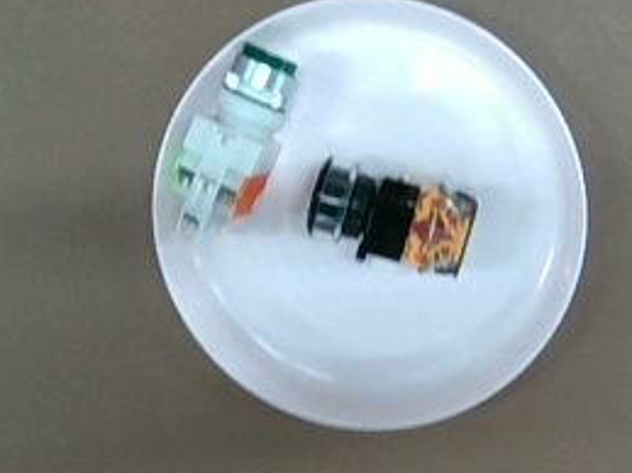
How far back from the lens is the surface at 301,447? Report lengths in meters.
0.441

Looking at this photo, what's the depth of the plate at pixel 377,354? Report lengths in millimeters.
426

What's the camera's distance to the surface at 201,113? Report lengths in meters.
0.411

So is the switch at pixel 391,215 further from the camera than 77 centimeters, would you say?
no

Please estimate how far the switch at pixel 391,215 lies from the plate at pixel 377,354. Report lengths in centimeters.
7.3

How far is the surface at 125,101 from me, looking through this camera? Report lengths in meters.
0.434

